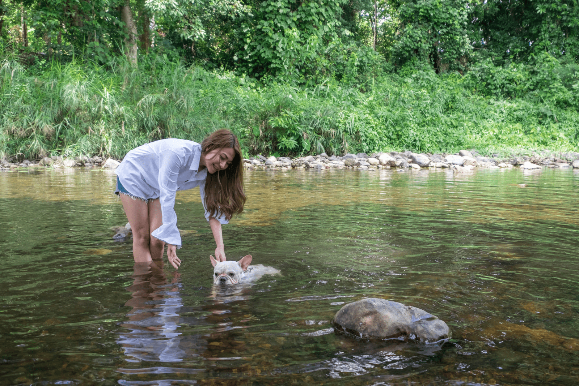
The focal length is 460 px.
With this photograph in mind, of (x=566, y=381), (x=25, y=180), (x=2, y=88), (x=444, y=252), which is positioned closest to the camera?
(x=566, y=381)

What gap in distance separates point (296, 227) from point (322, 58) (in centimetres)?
1663

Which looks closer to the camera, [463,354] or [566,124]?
[463,354]

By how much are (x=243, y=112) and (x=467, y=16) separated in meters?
16.9

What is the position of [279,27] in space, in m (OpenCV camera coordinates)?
(-0.47, -7.56, 20.94)

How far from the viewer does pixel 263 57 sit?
21.0 metres

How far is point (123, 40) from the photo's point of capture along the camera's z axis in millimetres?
17688

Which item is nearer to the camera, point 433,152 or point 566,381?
point 566,381

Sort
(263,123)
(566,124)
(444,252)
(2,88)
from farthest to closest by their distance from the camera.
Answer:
(566,124) → (263,123) → (2,88) → (444,252)

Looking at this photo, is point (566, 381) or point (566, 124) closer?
point (566, 381)

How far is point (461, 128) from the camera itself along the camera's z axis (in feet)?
68.2

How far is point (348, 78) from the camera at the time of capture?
2289cm

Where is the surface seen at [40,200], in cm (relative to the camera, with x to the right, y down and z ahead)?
(-433, 13, 797)

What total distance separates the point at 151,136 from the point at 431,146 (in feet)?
36.8

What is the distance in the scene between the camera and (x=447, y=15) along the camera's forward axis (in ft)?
81.6

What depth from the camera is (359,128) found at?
1745 cm

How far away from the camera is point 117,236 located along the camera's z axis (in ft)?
18.1

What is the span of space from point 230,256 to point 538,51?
26531 mm

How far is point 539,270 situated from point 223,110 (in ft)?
44.5

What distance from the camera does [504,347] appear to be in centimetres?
260

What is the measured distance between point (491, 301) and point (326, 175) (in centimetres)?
986

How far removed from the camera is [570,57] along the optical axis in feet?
81.3

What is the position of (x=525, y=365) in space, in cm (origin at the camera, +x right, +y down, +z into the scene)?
(123, 90, 239)
